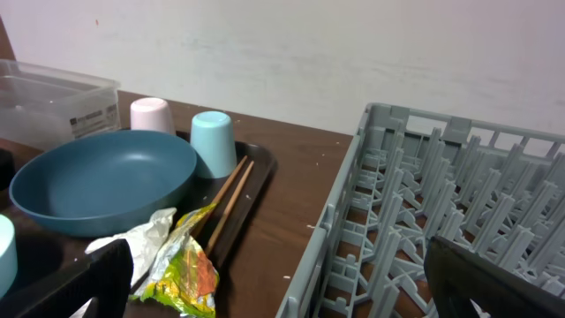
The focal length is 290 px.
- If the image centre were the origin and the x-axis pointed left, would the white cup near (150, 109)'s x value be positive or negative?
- Positive.
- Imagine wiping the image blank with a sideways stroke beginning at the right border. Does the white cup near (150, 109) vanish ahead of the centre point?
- No.
